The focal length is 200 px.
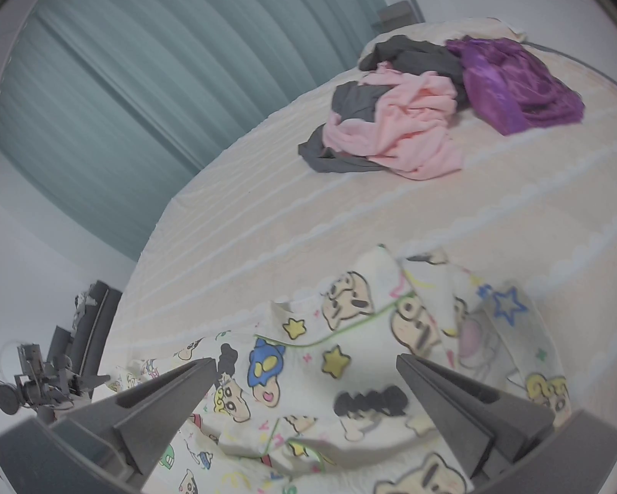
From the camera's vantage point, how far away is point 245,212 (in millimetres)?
388

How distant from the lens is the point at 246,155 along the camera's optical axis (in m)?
0.681

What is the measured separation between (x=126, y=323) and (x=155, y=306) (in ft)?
0.896

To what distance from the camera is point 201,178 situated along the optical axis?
951 millimetres

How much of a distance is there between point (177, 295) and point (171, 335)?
0.300 ft

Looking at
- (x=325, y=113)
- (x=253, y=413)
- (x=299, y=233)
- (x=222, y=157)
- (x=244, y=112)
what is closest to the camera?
(x=253, y=413)

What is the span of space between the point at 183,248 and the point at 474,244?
60.1cm

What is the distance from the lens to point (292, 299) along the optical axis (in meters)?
0.205

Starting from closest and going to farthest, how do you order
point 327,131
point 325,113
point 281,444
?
point 281,444 < point 327,131 < point 325,113

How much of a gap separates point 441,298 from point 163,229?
109.0 centimetres

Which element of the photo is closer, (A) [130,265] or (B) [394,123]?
(B) [394,123]

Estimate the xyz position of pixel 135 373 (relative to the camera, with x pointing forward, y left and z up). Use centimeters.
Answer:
(27.8, 36.2, -25.9)

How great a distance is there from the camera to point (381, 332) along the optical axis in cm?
12.8

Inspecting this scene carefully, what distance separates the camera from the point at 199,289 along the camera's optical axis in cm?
32.0

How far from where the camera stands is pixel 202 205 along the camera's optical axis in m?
0.620

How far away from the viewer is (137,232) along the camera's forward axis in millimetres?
1641

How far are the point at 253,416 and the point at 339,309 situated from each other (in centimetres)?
12.6

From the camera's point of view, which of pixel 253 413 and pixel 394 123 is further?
pixel 394 123

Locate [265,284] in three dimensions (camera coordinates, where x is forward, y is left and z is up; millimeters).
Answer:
(240, 53, -47)

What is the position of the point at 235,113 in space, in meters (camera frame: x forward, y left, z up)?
(1.152, 0.484, 0.908)

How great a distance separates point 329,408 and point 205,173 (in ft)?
3.789

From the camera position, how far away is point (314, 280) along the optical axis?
0.205 meters

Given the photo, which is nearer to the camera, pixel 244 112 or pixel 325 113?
pixel 325 113
